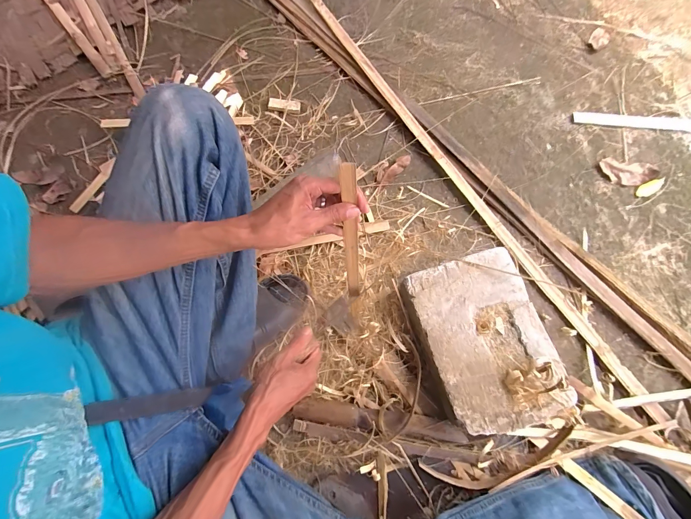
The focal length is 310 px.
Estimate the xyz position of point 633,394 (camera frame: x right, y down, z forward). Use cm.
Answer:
(52.3, 24.5, 56.9)

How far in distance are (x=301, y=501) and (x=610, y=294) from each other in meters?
0.66

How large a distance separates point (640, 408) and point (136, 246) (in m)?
0.83

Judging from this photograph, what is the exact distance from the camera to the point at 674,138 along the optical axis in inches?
27.52

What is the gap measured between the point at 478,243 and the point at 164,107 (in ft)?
1.94

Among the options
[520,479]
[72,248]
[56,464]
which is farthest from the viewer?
[520,479]

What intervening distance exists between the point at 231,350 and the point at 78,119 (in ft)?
2.27

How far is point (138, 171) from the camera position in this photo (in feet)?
1.15

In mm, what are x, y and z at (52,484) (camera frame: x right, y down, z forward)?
(-208, 159, 222)

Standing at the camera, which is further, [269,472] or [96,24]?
[96,24]

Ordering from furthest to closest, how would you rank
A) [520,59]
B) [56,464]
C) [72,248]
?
1. [520,59]
2. [72,248]
3. [56,464]

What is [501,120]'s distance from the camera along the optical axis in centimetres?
73.0

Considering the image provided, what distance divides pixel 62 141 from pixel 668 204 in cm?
134.9

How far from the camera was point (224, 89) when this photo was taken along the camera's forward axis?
2.494ft

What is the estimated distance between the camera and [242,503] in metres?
0.38

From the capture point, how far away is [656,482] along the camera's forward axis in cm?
51.4

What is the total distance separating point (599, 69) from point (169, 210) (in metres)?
0.98

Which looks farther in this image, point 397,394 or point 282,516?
point 397,394

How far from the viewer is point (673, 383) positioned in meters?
0.58

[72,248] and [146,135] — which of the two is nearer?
[72,248]

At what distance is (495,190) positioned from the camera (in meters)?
0.67

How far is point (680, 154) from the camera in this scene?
2.269 feet

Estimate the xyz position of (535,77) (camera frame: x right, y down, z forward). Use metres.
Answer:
(0.451, -0.431, 0.744)
